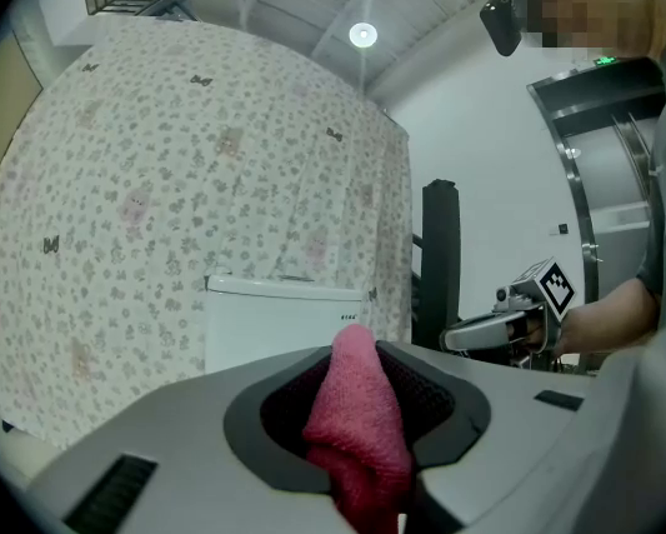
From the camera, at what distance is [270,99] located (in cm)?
57.7

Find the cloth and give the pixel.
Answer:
[356, 430]

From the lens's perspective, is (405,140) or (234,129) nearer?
(234,129)

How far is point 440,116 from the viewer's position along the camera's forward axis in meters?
2.057

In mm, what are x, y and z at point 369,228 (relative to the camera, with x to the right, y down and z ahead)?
(162, -175, 823)

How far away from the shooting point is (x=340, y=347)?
0.344 ft

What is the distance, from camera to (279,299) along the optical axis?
381 mm

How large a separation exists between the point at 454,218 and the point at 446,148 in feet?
6.544

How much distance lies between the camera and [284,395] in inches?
2.56

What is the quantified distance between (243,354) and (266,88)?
922 mm

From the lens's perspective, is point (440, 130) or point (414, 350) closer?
point (414, 350)

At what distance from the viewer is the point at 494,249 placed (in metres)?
1.547

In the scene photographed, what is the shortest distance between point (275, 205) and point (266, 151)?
20.3 centimetres

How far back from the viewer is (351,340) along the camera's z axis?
0.108m

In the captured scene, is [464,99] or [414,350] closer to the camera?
[414,350]

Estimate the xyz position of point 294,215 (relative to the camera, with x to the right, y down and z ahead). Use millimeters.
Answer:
(-138, -178, 644)

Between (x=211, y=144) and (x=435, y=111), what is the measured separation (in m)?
3.292

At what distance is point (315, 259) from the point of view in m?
0.687
